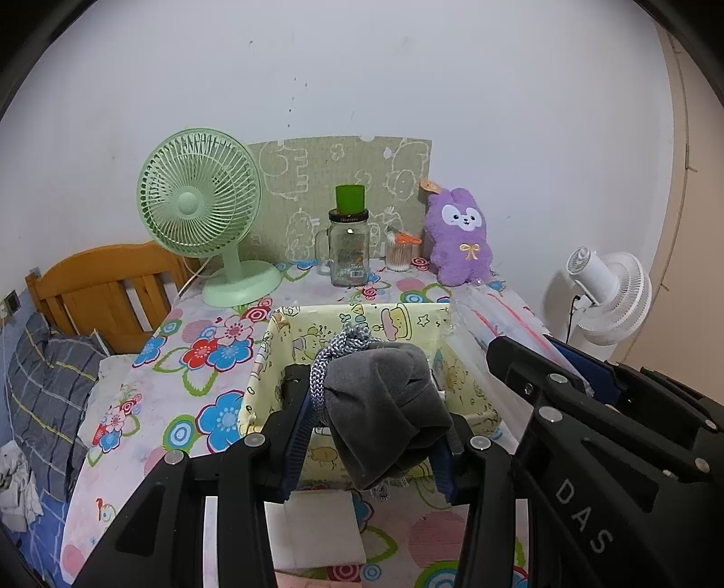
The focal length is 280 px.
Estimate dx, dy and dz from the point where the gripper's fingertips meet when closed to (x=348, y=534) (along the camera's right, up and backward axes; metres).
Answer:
(-0.013, -0.139, -0.041)

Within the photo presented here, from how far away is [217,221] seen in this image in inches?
14.01

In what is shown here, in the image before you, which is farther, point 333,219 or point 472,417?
point 333,219

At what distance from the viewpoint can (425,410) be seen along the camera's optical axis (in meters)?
0.077

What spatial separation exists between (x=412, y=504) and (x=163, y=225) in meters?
0.495

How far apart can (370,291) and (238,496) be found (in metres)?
0.475

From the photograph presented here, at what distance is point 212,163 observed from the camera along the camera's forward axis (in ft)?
0.988

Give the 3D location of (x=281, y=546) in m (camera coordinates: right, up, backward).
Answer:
(-0.063, -0.175, -0.151)

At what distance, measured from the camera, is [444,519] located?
0.192m

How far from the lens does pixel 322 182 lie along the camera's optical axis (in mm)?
543

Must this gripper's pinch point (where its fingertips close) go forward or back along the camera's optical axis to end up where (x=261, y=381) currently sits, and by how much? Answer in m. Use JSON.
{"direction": "forward", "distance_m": 0.086}

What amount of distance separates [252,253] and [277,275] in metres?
0.129

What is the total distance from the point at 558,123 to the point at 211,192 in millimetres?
806

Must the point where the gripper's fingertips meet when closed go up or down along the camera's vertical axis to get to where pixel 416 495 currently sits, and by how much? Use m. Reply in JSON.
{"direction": "down", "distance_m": 0.130}

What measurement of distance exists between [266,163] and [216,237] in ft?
0.796

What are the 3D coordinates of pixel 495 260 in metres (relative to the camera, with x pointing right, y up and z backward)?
(0.351, 0.151, -0.680)

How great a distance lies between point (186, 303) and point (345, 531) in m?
0.512

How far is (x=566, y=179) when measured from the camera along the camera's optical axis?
0.550 m

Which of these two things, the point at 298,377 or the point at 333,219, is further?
the point at 333,219

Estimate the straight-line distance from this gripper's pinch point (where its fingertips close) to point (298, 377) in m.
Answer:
0.151

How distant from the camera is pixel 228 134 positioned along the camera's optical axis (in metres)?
0.294

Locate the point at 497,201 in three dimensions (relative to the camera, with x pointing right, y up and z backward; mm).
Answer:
(326, 284, -589)

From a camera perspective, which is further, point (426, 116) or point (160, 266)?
point (160, 266)

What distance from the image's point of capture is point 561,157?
1.689 feet

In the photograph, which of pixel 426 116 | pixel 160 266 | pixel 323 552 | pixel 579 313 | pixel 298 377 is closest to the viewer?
pixel 323 552

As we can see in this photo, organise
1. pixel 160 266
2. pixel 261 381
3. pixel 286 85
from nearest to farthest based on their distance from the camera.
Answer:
1. pixel 261 381
2. pixel 286 85
3. pixel 160 266

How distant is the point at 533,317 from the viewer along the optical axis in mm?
445
